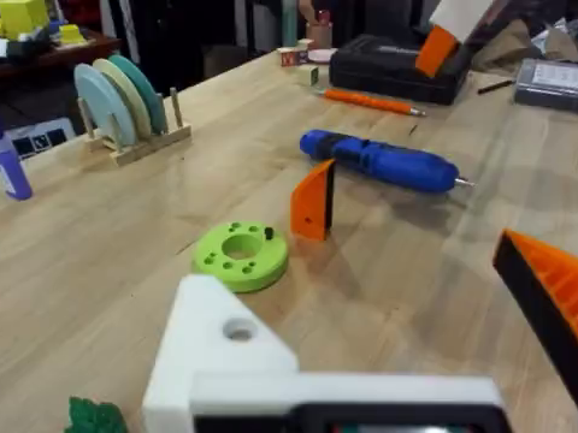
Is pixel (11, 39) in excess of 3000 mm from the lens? no
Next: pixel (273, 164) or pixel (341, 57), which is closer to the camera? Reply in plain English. Depth-wise, of pixel (273, 164) and pixel (341, 57), the nearer is pixel (273, 164).
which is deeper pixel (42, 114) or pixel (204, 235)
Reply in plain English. Comparing how far pixel (42, 114) and pixel (204, 235) are from the camera, the farther is pixel (42, 114).
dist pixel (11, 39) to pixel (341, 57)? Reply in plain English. The distance separating pixel (11, 39) and pixel (341, 57) is roughly 1241 mm.
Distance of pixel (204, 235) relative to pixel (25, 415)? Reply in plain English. As the crow flies, pixel (25, 415) to pixel (204, 235) is 220 mm.
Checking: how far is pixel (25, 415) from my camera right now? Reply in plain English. Pixel (25, 415) has a depth from the camera of 306 mm.
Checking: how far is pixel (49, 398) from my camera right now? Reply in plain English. In camera coordinates, pixel (49, 398) has a depth of 316 mm.
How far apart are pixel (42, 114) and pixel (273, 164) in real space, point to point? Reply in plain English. The distance of pixel (42, 114) from pixel (273, 164) is about 1212 mm.
